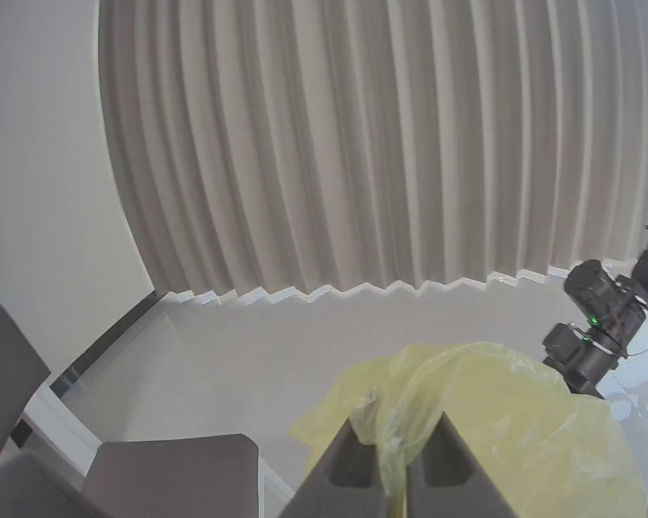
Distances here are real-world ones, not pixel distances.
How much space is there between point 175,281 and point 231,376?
3.442 feet

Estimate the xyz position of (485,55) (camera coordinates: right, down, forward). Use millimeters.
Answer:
(683, -935, 870)

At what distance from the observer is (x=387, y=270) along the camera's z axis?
1.49 m

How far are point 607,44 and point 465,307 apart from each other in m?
1.60

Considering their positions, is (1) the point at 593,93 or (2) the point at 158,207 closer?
(1) the point at 593,93

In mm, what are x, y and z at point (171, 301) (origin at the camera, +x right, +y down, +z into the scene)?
(-1163, 322, 1972)

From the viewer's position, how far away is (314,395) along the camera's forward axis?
99.5cm

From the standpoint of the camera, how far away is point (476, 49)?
85.3 cm

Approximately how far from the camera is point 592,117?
0.82 metres

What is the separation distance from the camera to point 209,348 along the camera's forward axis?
1391 mm

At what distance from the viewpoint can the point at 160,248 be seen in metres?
1.80

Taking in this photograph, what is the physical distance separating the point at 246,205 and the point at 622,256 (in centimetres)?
231.3

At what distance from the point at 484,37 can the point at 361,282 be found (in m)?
1.46

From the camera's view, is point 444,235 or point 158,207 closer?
point 444,235

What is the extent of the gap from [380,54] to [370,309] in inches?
49.61

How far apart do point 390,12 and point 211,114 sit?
1049 mm

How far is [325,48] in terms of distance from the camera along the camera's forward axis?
1093 millimetres

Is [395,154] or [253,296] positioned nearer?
[395,154]

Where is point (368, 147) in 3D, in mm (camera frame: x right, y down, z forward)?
(194, -525, 1199)

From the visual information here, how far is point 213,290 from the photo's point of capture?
1.89 meters

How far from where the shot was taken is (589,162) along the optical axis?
89.3cm
